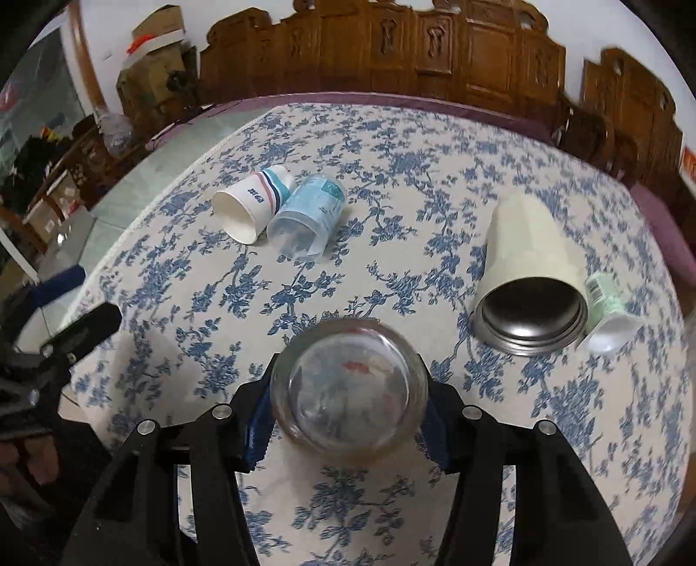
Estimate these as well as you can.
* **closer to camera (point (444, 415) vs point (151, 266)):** point (444, 415)
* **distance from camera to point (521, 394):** 0.171 m
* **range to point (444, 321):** 0.216 m
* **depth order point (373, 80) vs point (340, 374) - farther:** point (373, 80)
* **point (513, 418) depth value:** 0.162 m
